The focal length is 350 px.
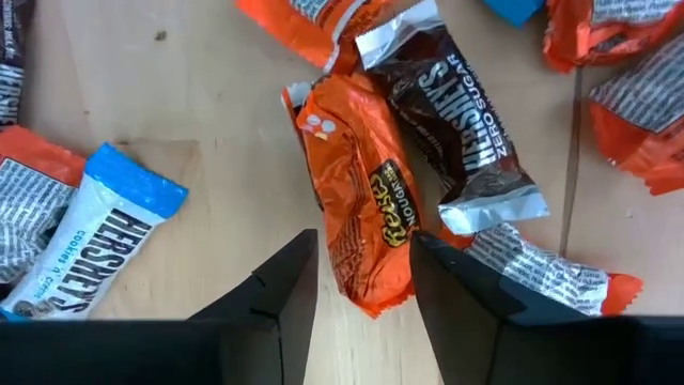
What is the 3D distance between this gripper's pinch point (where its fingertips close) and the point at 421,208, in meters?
0.022

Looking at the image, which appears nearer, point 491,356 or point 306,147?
point 491,356

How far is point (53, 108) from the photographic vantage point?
13.0cm

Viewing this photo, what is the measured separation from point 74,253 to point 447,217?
0.131 m

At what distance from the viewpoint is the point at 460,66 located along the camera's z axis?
0.100 m

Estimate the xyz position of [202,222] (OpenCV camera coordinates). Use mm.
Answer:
(-54, 12, 136)

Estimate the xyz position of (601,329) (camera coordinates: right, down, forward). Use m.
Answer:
(0.029, 0.015, 0.038)

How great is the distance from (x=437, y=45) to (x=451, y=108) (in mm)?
21

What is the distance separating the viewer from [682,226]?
12.1cm

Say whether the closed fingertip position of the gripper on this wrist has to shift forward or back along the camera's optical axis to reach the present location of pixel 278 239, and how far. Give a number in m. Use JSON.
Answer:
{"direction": "forward", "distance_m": 0.026}

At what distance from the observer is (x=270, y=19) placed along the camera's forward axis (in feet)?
0.339

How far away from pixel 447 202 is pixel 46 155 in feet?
0.452

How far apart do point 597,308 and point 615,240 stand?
2.6 cm

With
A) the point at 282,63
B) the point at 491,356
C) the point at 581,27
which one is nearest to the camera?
the point at 491,356

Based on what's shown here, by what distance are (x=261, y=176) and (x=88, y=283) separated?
7.9 centimetres

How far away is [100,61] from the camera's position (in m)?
0.124

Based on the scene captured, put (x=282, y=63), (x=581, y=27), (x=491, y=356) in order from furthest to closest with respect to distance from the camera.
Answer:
1. (x=282, y=63)
2. (x=581, y=27)
3. (x=491, y=356)

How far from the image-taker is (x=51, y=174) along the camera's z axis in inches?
4.71

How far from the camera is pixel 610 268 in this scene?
0.415ft

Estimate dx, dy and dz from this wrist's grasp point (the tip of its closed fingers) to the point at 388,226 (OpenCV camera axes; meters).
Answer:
(0.005, -0.007, 0.004)

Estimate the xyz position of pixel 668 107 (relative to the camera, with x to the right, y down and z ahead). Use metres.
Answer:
(0.095, -0.024, 0.099)

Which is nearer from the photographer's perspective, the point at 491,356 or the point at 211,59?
the point at 491,356

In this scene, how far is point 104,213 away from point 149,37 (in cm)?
6.4

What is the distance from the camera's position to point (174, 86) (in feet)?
0.408

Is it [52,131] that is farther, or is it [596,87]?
[52,131]

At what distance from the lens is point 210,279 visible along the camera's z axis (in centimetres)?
14.2

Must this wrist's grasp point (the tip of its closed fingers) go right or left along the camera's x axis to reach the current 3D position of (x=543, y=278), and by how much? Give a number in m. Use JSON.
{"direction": "right", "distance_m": 0.052}
